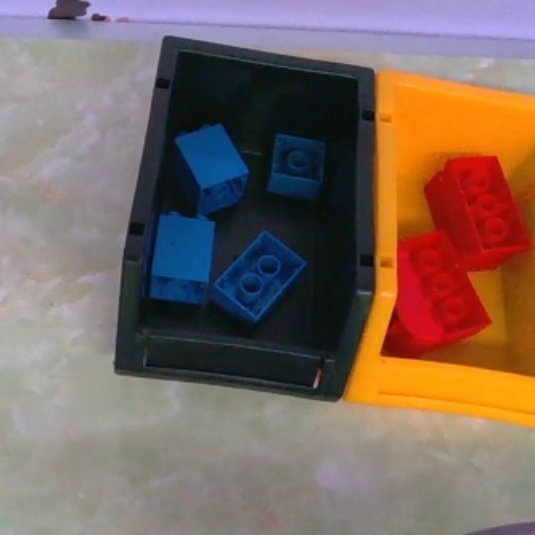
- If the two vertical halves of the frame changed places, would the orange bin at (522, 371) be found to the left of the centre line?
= yes
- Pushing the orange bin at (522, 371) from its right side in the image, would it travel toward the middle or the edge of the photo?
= the middle
